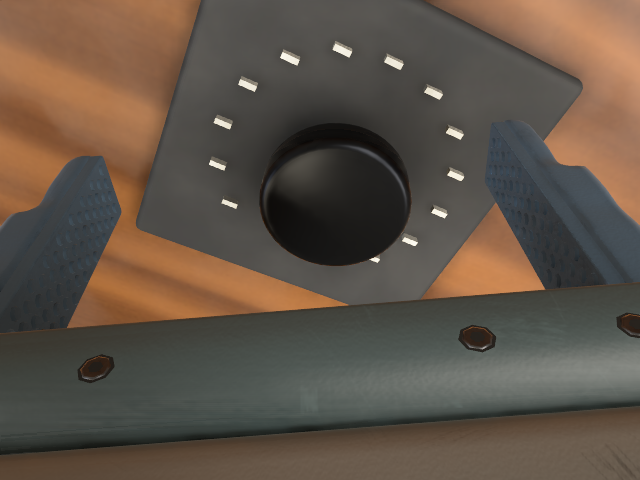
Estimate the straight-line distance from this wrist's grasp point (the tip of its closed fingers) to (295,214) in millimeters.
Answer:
27

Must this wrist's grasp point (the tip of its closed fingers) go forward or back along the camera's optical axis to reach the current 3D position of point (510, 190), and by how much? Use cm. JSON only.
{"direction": "back", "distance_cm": 2.0}

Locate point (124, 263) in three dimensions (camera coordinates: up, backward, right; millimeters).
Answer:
(-11, -252, -90)

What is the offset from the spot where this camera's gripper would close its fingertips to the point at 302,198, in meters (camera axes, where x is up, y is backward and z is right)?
(-0.007, -0.020, 0.000)

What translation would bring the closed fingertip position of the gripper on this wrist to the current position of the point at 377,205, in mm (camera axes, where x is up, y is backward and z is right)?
(-10, -20, 25)

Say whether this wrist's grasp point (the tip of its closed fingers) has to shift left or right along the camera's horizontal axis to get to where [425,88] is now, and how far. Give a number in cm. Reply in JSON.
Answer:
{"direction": "right", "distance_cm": 4.2}

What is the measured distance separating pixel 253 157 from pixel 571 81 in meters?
0.115

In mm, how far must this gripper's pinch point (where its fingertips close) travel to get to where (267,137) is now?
45

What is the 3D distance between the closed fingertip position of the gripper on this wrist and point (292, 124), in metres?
0.042

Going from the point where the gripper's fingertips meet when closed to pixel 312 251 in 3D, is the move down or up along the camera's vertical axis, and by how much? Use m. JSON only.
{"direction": "down", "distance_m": 0.025}

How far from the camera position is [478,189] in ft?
0.696

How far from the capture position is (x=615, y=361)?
0.220 feet

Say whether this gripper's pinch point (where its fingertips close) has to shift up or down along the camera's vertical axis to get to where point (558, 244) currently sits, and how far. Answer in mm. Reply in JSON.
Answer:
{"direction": "down", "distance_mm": 22}

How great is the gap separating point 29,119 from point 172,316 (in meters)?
0.111

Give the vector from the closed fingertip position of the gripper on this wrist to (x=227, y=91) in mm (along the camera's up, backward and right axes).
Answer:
(31, -30, -26)

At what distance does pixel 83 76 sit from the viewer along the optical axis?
0.199 meters

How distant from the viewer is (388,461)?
2.27 inches

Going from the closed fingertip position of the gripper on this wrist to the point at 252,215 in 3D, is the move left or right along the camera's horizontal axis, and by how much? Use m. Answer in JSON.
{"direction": "left", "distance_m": 0.021}

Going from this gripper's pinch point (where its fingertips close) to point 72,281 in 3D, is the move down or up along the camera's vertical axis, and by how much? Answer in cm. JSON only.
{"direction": "down", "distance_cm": 3.1}

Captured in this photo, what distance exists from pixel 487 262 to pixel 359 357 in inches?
7.31
